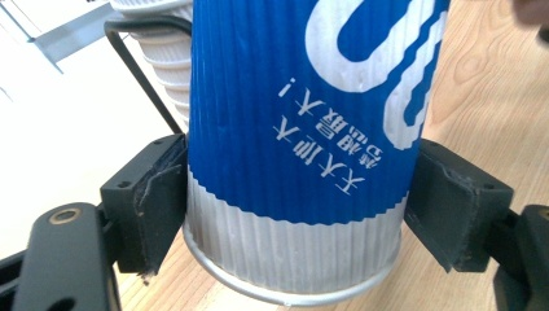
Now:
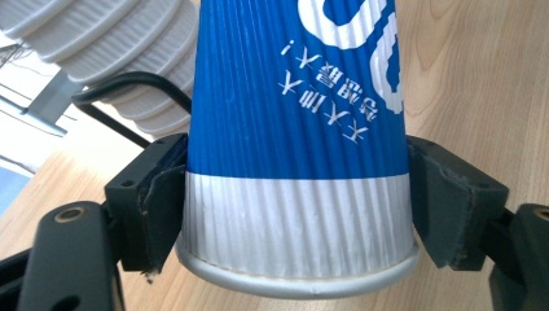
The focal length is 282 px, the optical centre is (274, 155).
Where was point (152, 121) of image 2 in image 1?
[173, 73]
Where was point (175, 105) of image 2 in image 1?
hidden
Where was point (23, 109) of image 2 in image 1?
[31, 38]
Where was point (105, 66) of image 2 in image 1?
[152, 1]
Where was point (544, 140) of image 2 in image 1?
hidden
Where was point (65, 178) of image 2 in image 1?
[52, 111]
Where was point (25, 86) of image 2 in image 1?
[41, 17]
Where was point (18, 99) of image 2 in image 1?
[30, 26]
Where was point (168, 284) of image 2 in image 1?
hidden
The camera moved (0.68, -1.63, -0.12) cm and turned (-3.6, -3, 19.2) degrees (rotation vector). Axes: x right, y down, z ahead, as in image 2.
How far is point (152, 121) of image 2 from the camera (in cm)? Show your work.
Same point in image 1: (173, 73)
Lens distortion: small
Without the rotation = (173, 73) rotated by (3.6, 3, -19.2) degrees = (164, 91)
Shift in y = 91 − 121 = -30 px
Pixels from centre = 91 − 155 = -64 px
Depth = (focal length × move down − pixels from centre × move ahead) / shift = (282 × (-1.63) − (-64) × (-0.12)) / (-30) = (-459.66 − 7.68) / (-30) = -467.34 / (-30) = 15.6 cm
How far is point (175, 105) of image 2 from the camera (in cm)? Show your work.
Same point in image 1: hidden, so can't triangulate
Estimated depth ≈ 15.2 cm
